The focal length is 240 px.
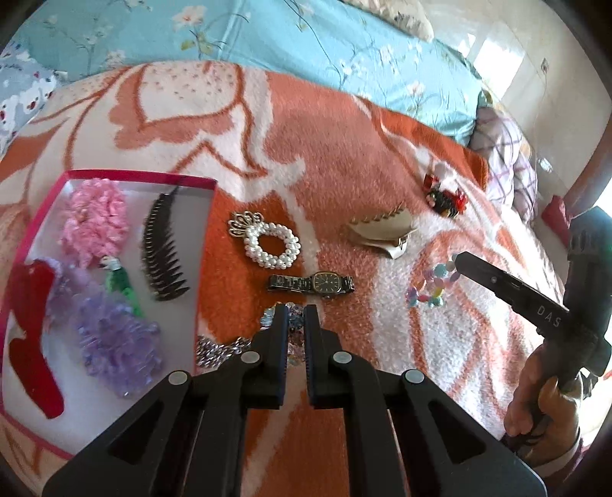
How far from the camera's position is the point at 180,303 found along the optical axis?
0.180 metres

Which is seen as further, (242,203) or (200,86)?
(200,86)

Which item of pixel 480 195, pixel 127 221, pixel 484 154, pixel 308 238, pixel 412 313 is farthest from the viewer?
pixel 484 154

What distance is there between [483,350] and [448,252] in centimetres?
15.9

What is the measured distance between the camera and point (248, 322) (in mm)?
207

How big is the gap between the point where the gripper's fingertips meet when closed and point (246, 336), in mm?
92

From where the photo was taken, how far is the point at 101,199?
162 mm

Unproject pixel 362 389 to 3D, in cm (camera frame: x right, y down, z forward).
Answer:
(2.1, 4.2, 6.1)

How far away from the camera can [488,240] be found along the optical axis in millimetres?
367

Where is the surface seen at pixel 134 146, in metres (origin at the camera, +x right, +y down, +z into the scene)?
(-0.227, -0.147, 0.254)

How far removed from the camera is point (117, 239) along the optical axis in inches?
6.83

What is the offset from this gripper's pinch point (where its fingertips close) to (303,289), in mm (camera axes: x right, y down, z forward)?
(9, 3, 98)

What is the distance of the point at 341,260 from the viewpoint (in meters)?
0.257

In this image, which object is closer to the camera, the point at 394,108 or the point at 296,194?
the point at 296,194

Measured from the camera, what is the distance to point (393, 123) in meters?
0.483

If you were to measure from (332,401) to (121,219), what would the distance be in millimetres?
224

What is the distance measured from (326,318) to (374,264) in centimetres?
9.2

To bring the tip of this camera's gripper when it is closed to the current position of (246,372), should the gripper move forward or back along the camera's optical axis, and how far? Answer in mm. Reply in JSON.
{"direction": "back", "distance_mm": 59}

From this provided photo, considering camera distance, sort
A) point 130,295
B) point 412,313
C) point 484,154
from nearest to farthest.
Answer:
point 130,295 < point 412,313 < point 484,154

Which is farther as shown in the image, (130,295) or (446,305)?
(446,305)

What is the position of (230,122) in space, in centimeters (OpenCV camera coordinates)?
(-10.6, -21.2, 33.9)

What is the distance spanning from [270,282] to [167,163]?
0.208 meters

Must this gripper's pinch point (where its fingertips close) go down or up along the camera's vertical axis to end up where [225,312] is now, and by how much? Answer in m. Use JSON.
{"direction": "down", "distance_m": 0.021}

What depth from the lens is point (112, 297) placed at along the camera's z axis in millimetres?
126

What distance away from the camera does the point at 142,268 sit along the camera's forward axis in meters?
0.181

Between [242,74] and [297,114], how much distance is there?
0.445 ft

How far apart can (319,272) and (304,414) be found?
0.454 feet
